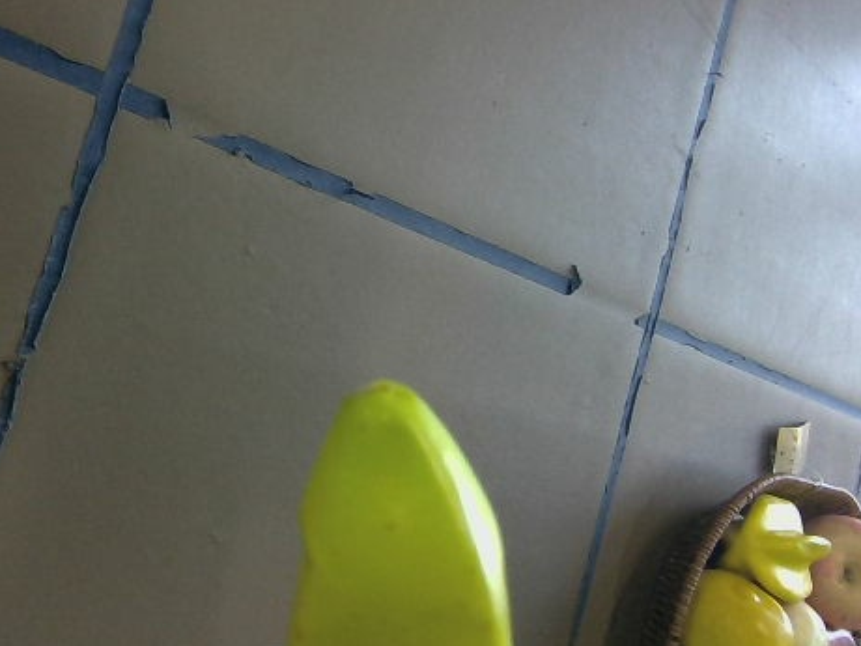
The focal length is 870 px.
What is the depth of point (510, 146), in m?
0.472
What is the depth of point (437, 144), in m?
0.439
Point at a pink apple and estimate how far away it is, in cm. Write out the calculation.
Pixel: (860, 575)
Edge pixels: (853, 518), (859, 628)
Size in pixels = √((859 - 853)² + (628 - 518)²) = 110 px
Real size ≈ 8.0 cm
Depth = focal length · real size / size in pixels = 870 · 8.0 / 110 = 63.3 cm
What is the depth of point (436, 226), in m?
0.443
